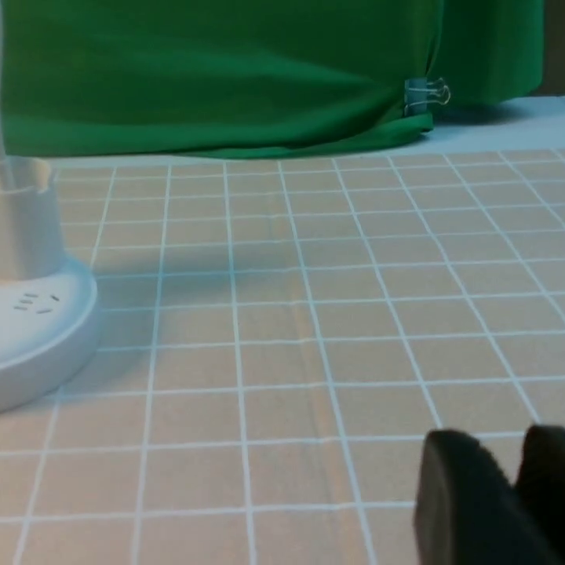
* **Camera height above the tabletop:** 25.0 cm
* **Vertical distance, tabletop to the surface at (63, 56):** 8.5 cm
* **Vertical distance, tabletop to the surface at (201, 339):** 0.0 cm
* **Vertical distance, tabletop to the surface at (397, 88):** 5.0 cm
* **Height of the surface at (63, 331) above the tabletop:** 2.7 cm
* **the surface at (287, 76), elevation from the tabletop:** 6.4 cm
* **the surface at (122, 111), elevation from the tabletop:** 3.7 cm
